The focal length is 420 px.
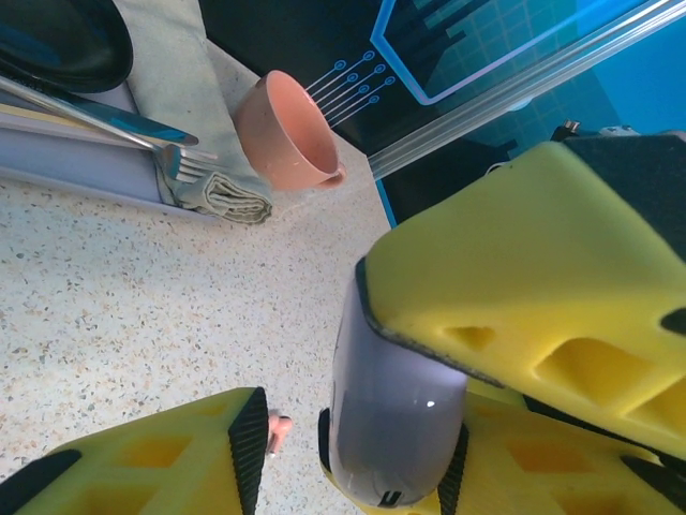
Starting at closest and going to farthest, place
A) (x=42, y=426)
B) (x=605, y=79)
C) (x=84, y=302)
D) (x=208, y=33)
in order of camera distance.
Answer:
(x=42, y=426)
(x=84, y=302)
(x=208, y=33)
(x=605, y=79)

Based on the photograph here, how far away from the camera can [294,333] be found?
0.40 meters

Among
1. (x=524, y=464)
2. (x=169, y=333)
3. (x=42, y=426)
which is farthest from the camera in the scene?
(x=169, y=333)

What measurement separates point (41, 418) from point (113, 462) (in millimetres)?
184

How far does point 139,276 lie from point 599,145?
0.28 meters

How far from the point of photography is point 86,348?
0.761ft

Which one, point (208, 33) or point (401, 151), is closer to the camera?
point (208, 33)

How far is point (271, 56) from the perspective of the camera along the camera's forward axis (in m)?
0.55

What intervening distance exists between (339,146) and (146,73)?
1.332 ft

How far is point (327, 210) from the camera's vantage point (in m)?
0.57

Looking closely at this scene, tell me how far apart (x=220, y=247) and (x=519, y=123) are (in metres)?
0.62

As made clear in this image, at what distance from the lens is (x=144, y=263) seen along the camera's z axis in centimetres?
28.7

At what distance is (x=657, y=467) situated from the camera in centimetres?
6.0

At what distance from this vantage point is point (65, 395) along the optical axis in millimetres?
214

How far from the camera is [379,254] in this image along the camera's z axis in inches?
2.62

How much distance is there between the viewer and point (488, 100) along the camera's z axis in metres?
0.75

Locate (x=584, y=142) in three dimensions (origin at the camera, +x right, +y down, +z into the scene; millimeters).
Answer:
(38, -18, 66)

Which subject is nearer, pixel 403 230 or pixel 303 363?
pixel 403 230

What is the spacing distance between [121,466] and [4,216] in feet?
0.74

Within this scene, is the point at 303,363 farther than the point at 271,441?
Yes

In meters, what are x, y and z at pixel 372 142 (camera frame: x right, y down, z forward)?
(0.057, -0.220, 0.802)

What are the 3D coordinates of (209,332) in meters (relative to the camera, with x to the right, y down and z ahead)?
(-0.100, 0.056, 0.313)

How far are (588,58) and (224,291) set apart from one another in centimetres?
70.9
